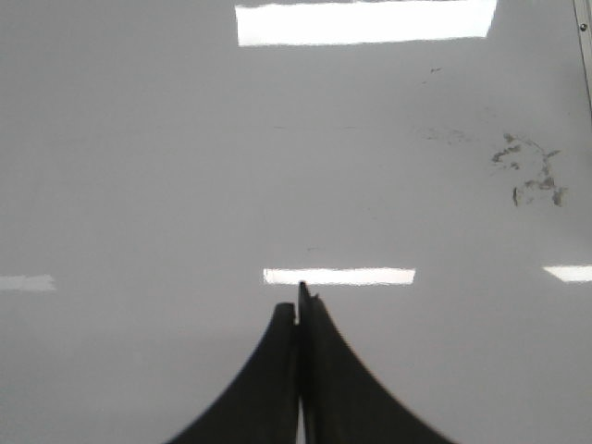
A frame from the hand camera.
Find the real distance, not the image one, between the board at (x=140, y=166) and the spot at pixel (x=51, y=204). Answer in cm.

7 centimetres

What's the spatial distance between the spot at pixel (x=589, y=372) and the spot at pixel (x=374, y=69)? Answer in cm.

27 centimetres

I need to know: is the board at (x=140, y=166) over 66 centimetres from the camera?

nope

